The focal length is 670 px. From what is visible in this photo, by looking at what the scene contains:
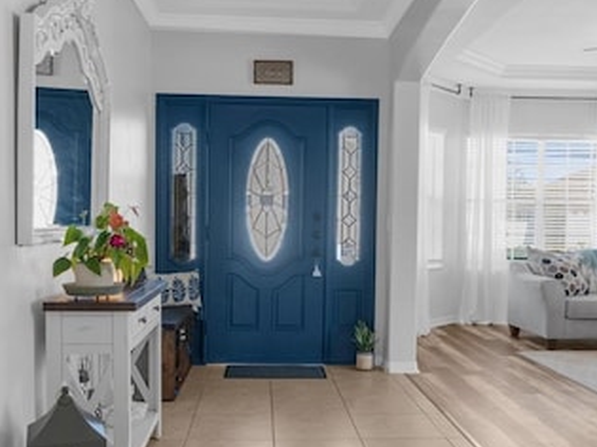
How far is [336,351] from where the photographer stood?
5.64 meters

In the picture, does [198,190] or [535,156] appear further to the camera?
[535,156]

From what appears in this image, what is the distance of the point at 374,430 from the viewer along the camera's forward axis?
388 centimetres

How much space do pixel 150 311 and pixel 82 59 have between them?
1260 mm

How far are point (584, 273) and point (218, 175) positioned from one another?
3.98 m

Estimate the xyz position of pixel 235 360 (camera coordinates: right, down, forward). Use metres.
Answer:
(-0.53, 1.17, 5.61)

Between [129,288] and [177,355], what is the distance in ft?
5.12

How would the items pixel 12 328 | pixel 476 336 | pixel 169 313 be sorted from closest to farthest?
1. pixel 12 328
2. pixel 169 313
3. pixel 476 336

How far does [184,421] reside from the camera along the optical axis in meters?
4.02

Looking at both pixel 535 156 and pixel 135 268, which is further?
pixel 535 156

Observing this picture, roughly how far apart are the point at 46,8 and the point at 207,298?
3.31 m

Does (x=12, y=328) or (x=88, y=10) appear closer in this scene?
(x=12, y=328)

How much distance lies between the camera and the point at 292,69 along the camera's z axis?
5552 millimetres

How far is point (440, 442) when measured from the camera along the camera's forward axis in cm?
369

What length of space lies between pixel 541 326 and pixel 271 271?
112 inches

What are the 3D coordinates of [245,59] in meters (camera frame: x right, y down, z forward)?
(-0.43, -1.33, 5.53)

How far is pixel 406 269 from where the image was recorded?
17.8 ft

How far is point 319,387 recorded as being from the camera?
16.0 ft

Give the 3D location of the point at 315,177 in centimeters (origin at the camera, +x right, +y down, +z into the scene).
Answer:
(14, -38, 562)

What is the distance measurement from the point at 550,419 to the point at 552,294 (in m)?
2.51

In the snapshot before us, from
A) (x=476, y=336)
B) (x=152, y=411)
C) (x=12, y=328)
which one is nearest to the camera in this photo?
(x=12, y=328)

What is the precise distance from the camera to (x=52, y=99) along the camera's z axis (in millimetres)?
2760

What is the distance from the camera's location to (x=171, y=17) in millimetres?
5349
